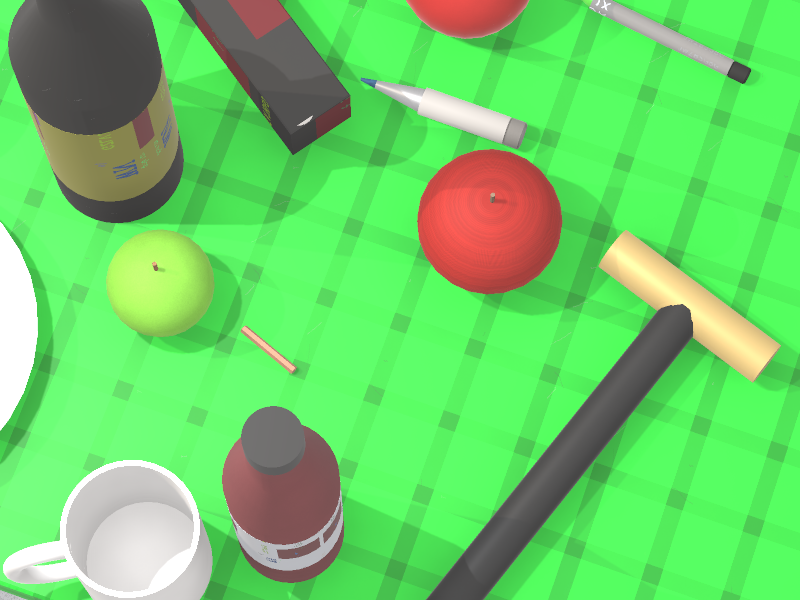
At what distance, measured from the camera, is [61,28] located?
1.24 meters

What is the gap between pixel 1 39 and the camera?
1.50m

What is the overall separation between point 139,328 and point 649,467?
0.30 meters

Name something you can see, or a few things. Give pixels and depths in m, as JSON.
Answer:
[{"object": "bottle", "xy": [284, 496], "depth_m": 1.247}, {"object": "mug", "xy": [125, 538], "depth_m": 1.413}]

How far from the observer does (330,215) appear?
147.0cm

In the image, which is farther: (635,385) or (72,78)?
(635,385)

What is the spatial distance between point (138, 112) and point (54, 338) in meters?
0.18

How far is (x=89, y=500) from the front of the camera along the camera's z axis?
135.6 centimetres

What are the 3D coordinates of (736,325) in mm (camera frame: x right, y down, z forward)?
(190, 14, 1426)

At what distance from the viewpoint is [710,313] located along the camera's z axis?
1.43 meters

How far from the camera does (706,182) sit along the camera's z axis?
1.48m

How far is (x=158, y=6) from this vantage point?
1507 mm

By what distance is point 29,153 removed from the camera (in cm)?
148.0

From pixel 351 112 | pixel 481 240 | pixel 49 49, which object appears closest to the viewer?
pixel 49 49

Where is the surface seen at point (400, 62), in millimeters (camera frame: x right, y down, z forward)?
(0, -141, 1497)

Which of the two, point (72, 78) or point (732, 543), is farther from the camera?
point (732, 543)

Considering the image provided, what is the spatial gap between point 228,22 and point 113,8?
20.7 cm

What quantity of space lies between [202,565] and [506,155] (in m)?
0.28
